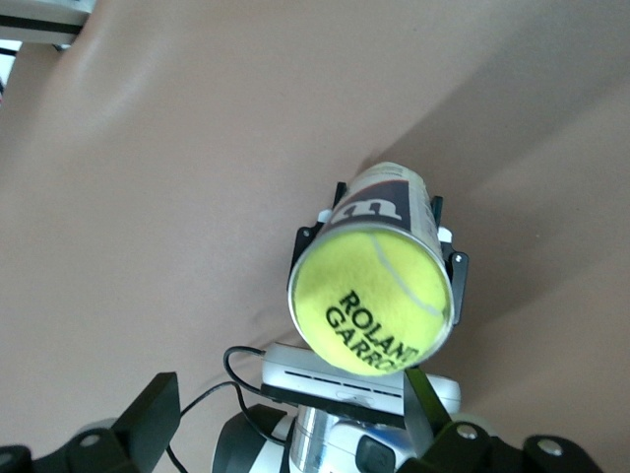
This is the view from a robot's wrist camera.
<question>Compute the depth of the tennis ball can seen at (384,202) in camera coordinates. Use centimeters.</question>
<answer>17 centimeters</answer>
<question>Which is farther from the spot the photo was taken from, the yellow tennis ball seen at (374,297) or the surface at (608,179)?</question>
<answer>the surface at (608,179)</answer>
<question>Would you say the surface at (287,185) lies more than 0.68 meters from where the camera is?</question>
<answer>no</answer>
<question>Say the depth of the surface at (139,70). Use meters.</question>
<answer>0.38 meters</answer>
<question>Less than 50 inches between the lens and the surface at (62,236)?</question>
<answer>yes</answer>
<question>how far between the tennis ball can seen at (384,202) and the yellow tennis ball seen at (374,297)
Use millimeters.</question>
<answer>46 millimeters</answer>
